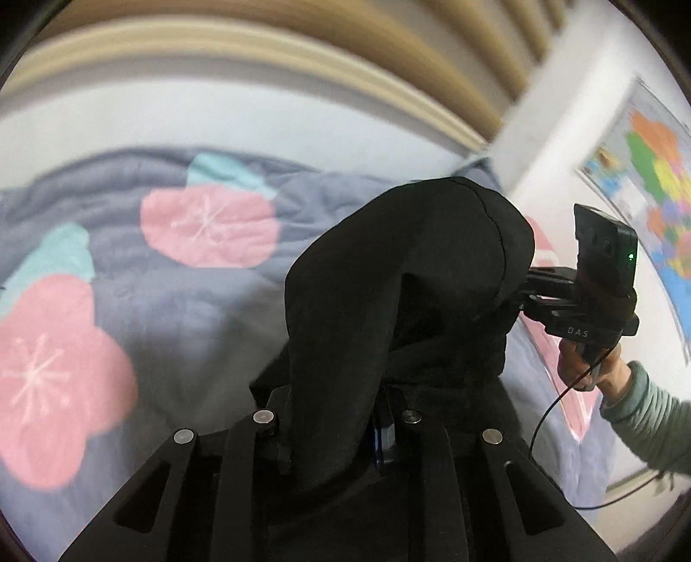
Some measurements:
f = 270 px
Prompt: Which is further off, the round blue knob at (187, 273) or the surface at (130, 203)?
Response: Not visible.

Prompt: I need the actual distance from the surface at (273, 256) to the quilt at (143, 311), not the on-screen one. I need it in cm.
Response: 18.9 centimeters.

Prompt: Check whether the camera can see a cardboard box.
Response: No.

